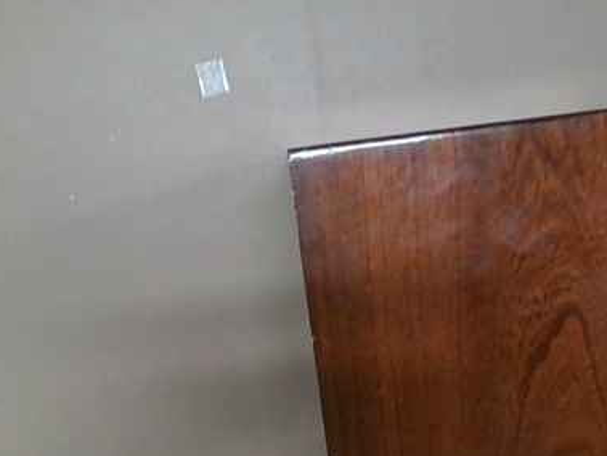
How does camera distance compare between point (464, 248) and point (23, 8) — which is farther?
point (23, 8)

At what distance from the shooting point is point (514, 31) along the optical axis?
0.559 m

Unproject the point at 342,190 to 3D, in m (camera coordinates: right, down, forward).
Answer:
(0.023, -0.021, 0.359)

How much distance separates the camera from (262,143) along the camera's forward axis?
56.2cm

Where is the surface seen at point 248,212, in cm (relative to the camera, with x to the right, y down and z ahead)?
(-5.0, -1.4, 56.8)

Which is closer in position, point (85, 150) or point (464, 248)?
point (464, 248)

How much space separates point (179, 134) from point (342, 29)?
0.564 ft

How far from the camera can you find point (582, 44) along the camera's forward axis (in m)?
0.562

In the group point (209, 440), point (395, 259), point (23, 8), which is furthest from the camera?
point (209, 440)

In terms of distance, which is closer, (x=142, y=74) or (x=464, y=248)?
(x=464, y=248)

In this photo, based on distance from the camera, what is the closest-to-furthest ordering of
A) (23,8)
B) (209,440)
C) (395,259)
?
(395,259) < (23,8) < (209,440)

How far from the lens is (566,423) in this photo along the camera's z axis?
37.9 centimetres

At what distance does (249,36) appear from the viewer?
552mm

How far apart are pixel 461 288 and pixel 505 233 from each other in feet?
0.134

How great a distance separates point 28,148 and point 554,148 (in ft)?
1.437

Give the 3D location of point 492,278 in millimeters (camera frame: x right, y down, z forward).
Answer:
(112, 30, 368)

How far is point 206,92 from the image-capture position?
55.6cm

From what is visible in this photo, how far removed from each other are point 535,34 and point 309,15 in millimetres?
203

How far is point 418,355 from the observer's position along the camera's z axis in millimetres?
371

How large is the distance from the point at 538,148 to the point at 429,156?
6.4cm

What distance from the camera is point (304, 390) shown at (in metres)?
0.586

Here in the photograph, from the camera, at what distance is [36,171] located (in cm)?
55.9
